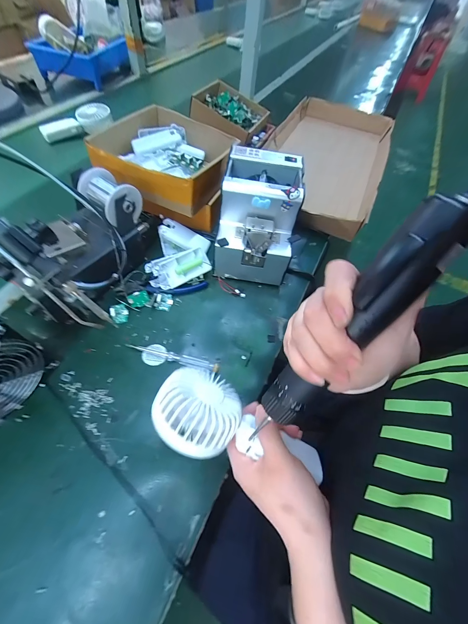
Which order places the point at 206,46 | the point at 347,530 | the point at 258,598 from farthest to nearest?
the point at 206,46
the point at 258,598
the point at 347,530

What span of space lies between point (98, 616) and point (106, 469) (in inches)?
4.76

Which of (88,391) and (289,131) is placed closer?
(88,391)

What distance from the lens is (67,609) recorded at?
0.805 ft

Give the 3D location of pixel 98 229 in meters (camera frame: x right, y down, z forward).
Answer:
(-0.217, -0.132, 0.414)

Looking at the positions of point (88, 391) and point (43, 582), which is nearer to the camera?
point (43, 582)

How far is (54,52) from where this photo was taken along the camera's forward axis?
731 mm

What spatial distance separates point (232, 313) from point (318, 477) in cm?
25.6

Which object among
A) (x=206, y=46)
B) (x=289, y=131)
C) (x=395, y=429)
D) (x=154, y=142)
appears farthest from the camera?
(x=206, y=46)

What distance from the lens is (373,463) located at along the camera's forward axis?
224 mm

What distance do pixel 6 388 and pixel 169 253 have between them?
31.3cm

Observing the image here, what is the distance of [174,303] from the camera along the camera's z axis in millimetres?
438

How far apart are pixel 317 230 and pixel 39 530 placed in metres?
0.627

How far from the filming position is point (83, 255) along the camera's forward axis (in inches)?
15.24

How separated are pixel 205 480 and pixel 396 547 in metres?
0.206

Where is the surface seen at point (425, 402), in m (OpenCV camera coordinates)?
(0.165, 0.078, 0.223)

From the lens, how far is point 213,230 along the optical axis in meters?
0.526

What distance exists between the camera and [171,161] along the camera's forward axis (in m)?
0.483

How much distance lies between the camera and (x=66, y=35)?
77.9 centimetres

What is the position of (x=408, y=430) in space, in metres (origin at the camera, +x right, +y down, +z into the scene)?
(0.149, 0.101, 0.221)

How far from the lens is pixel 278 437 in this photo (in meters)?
0.245

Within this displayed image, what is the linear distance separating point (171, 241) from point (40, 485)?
39.1 cm
